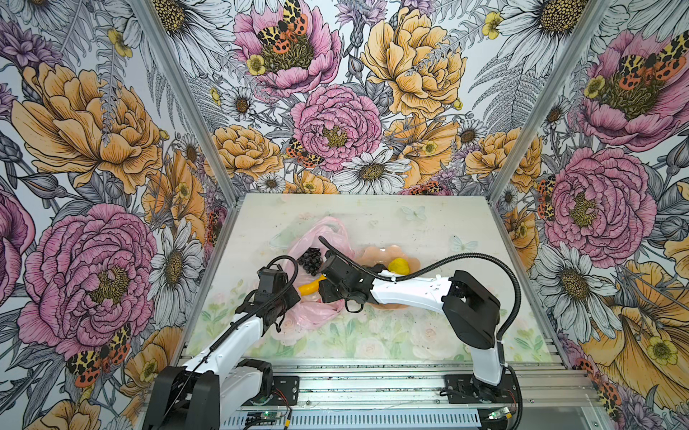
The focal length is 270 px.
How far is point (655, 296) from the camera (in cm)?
61.0
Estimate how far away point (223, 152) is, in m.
1.092
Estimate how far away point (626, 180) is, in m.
0.674
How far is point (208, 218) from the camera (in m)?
1.080
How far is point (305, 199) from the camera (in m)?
1.250
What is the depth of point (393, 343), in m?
0.842
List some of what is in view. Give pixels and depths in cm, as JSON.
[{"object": "aluminium front rail", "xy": [376, 383], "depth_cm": 78.3}]
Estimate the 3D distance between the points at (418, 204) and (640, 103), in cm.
73.3
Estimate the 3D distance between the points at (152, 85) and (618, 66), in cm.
124.7
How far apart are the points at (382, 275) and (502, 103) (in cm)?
77.5
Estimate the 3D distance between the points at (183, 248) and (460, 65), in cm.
108.2
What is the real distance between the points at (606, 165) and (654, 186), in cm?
13.4
